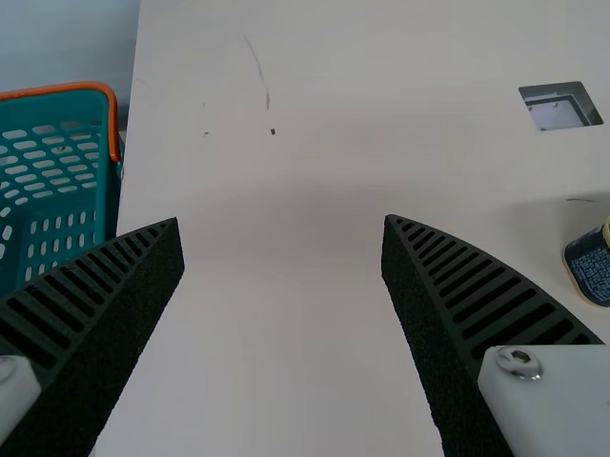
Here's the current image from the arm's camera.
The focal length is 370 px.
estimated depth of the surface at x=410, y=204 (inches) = 11.6
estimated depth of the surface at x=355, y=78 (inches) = 13.7
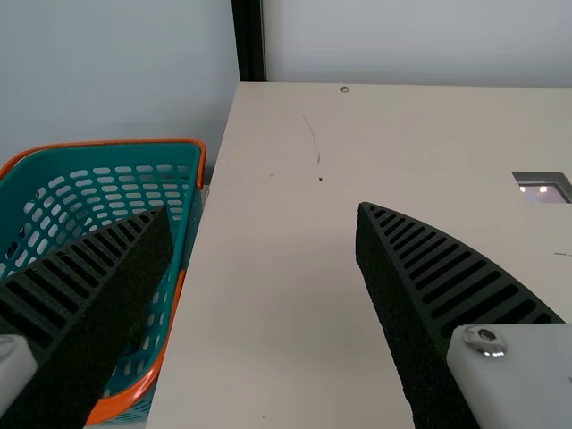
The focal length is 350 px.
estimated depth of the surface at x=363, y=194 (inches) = 15.5
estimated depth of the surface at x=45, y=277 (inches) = 3.5
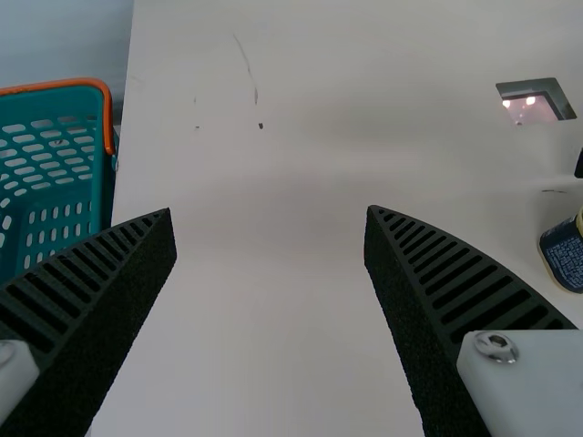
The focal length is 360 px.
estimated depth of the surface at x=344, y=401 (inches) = 9.2
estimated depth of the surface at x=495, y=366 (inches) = 2.5
